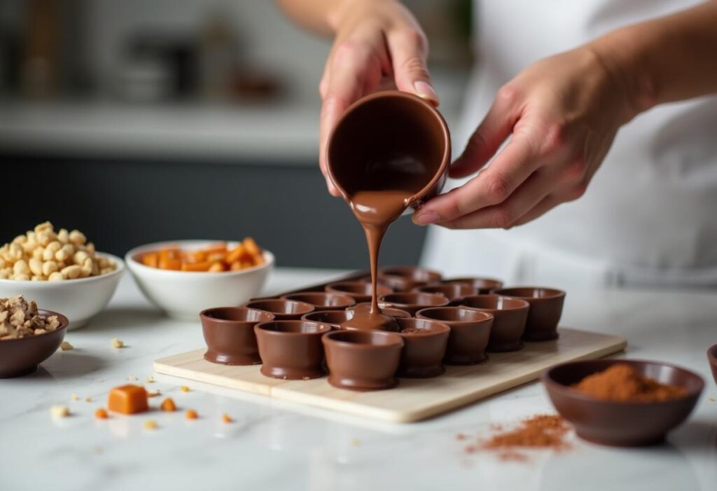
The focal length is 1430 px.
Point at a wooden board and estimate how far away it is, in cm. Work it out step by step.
Position in the image: (409, 389)
Edges: (157, 371), (624, 346)
Span in the image = sqrt((624 - 157)**2 + (371 - 346)**2) = 468 px
Physical span ~ 37.9 cm
Distance from the camera = focal length * physical span / span in the image = 1430 * 37.9 / 468 = 115.8 cm
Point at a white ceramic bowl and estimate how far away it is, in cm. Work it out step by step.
Position in the image: (195, 283)
Edges: (135, 279), (262, 286)
Span in the image = sqrt((262 - 135)**2 + (286 - 279)**2) = 127 px
Physical span ~ 12.3 cm
Distance from the camera = focal length * physical span / span in the image = 1430 * 12.3 / 127 = 138.5 cm
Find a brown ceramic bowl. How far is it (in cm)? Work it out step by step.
Position in the image: (620, 412)
Edges: (550, 398), (693, 407)
Span in the image = sqrt((693 - 550)**2 + (407 - 398)**2) = 143 px
Physical span ~ 10.3 cm
Distance from the camera = focal length * physical span / span in the image = 1430 * 10.3 / 143 = 103.0 cm
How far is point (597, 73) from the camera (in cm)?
126.8
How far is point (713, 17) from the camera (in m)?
1.351
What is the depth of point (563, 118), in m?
1.230
